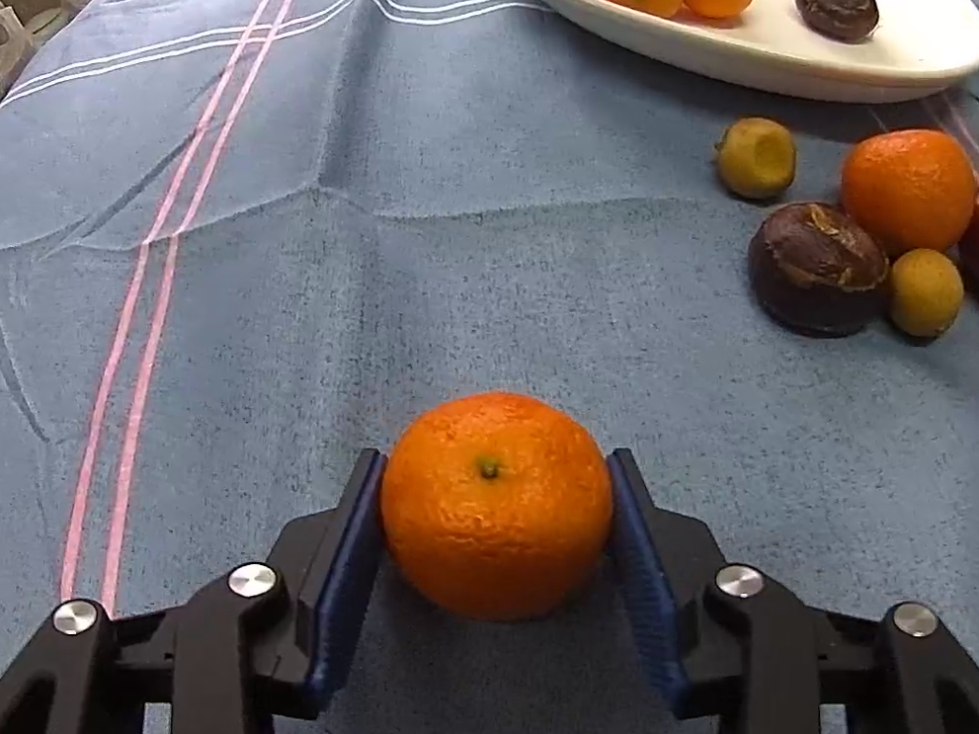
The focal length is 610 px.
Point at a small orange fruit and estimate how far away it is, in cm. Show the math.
Location: (493, 485)
Opposite edges: (380, 506), (611, 506)
Span in pixels = 611 - 380 = 231 px
True span: about 4.0 cm
Depth = focal length * true span / span in pixels = 610 * 4.0 / 231 = 10.6 cm
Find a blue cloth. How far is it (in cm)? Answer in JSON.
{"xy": [301, 200], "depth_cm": 18.0}
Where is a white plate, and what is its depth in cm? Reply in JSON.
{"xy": [933, 39], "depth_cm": 22.8}
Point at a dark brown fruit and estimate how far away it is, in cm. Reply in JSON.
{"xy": [817, 271], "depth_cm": 13.8}
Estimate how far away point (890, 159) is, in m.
0.145
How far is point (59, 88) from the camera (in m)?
0.249
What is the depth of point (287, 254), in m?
0.170
